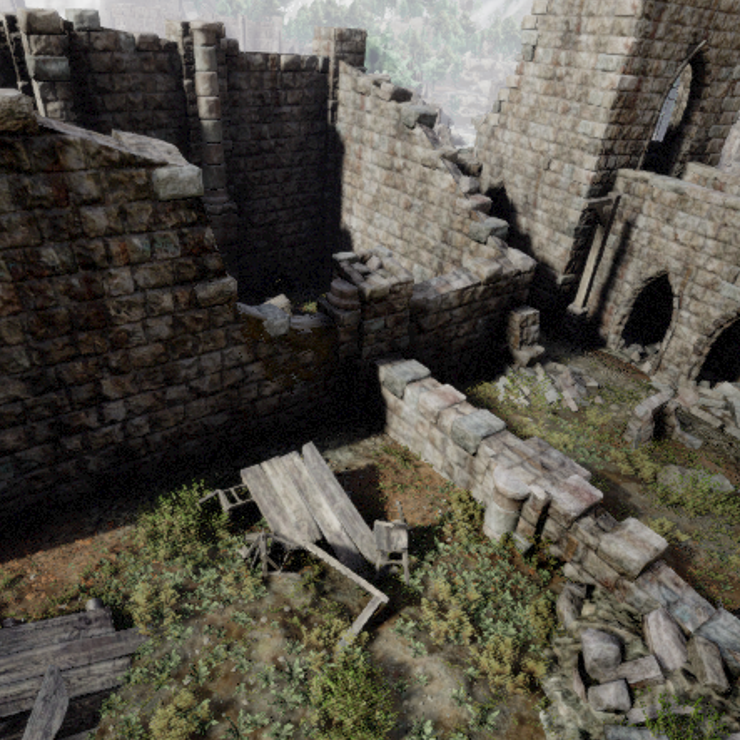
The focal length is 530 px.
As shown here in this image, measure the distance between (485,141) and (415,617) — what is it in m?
18.5

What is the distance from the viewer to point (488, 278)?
14.0m

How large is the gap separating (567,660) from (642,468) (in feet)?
18.6

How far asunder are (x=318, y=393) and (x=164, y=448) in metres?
3.56

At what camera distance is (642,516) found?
34.1ft

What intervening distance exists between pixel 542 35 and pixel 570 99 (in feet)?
8.08

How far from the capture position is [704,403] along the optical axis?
49.6 ft

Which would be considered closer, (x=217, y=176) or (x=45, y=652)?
(x=45, y=652)

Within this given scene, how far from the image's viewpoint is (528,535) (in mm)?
9238

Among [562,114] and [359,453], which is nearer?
[359,453]

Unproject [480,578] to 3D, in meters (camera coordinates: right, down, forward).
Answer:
(1.87, 3.57, 8.78)

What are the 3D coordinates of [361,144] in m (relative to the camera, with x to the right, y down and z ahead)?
(-0.28, -7.49, 18.79)

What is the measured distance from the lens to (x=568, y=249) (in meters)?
18.4

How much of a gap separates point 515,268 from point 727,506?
755 cm

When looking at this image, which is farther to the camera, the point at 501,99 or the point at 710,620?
the point at 501,99

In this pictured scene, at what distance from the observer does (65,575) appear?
856cm

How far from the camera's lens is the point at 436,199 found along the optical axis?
16.5 meters

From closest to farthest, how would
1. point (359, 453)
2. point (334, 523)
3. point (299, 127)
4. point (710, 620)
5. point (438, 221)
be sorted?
point (710, 620) → point (334, 523) → point (359, 453) → point (438, 221) → point (299, 127)

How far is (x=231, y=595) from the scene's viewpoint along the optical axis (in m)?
8.30

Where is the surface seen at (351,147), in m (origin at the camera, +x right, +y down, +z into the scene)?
(-0.63, -7.59, 19.30)

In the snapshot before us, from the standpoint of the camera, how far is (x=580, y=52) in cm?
1690

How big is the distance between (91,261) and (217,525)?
4805 millimetres

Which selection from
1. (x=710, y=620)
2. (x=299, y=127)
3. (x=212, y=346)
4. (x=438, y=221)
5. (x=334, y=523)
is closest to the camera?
(x=710, y=620)
